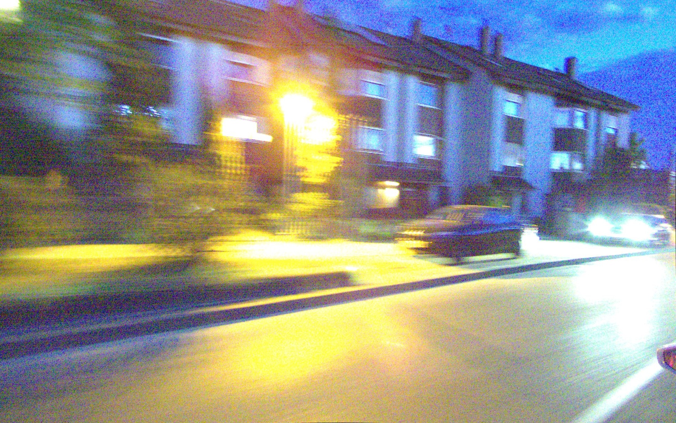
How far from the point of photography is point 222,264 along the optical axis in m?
5.58

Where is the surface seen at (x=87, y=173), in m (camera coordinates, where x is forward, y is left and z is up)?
(8.43, 6.14, 0.94)

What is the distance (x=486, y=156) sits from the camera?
18854 mm

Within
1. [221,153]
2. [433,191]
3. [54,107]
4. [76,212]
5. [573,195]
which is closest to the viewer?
[76,212]

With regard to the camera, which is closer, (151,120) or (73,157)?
(73,157)

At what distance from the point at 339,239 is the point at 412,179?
7266 millimetres

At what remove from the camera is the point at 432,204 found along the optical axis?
15.7 meters

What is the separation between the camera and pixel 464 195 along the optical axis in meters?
18.8

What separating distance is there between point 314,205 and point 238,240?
6.57 meters

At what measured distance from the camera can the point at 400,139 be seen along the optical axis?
17.8 meters

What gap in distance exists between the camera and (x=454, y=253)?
8.48 m

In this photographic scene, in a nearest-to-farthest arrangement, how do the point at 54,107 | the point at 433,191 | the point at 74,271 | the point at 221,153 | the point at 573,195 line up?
the point at 74,271 → the point at 221,153 → the point at 54,107 → the point at 433,191 → the point at 573,195

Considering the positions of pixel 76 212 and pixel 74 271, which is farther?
pixel 76 212

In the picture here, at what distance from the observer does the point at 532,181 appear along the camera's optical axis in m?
21.2

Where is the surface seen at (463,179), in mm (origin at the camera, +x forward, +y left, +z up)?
(20325, -7217, 1968)

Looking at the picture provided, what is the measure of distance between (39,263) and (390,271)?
5.83 metres

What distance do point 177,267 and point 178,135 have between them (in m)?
11.4

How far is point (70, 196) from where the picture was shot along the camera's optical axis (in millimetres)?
8350

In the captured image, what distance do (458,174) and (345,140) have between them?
10959 millimetres

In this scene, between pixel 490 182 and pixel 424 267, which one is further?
pixel 490 182

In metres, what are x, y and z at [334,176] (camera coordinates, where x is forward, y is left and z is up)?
(11.50, 0.19, 1.19)

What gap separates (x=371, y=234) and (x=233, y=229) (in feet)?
24.3

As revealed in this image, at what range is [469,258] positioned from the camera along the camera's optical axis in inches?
377
